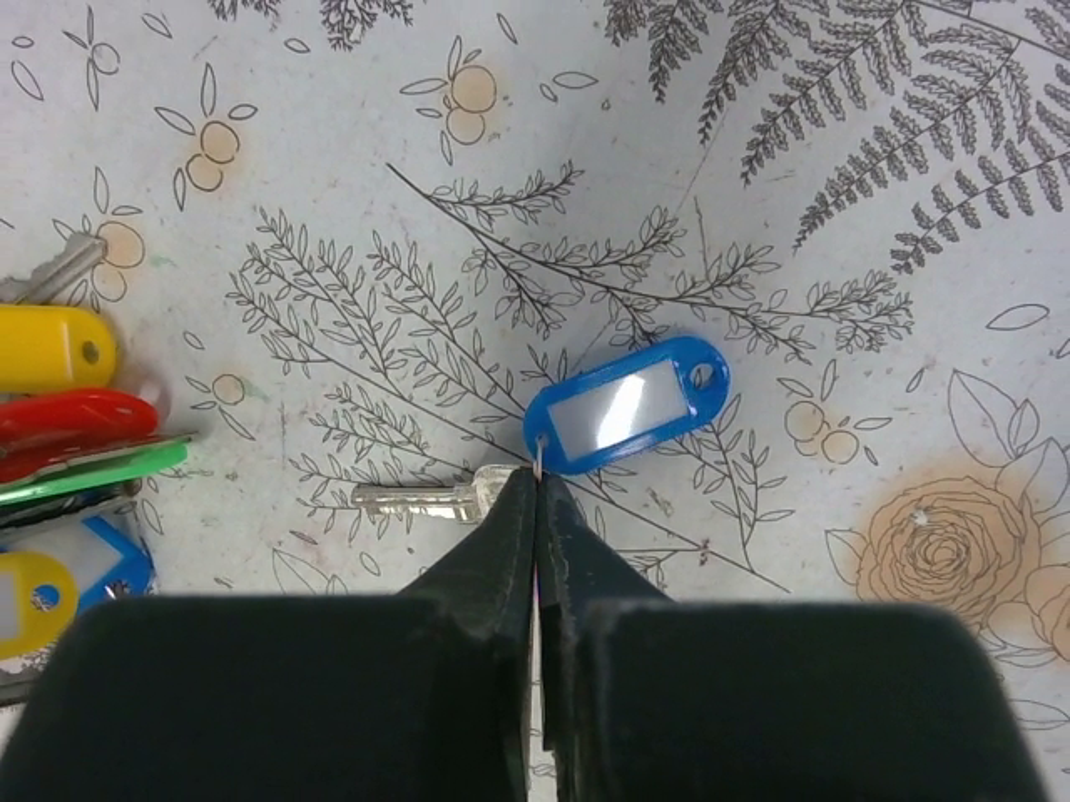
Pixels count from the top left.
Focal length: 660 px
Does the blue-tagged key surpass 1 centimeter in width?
Yes
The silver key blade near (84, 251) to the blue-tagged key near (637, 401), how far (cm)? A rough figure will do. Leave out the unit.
14
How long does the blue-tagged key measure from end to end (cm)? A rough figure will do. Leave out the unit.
5
